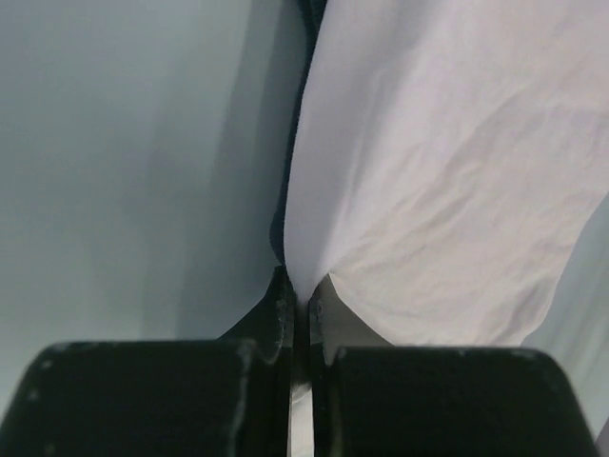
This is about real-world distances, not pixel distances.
How much distance lies between the spot at pixel (254, 214) and the spot at pixel (563, 252), point to point?
=> 24.6 centimetres
Let me know the depth of the spot at pixel (254, 214).
=> 14.3 centimetres
From the camera, how far is the spot at pixel (563, 252)?
=> 27.0 centimetres
Estimate how far from the lens the spot at pixel (475, 77) is.
=> 16.6 centimetres
Tell me how far into the scene the spot at pixel (343, 132) sits, measured from the camera.
=> 13.1 centimetres
What's the length of the vector from the spot at pixel (475, 77) to the spot at pixel (343, 132)?
=> 8.0 centimetres
Depth estimate for the spot at pixel (510, 155), please.
=> 19.8 centimetres
Tell me how far into the scene the spot at pixel (195, 378) sits, measured from the camera.
=> 3.3 centimetres
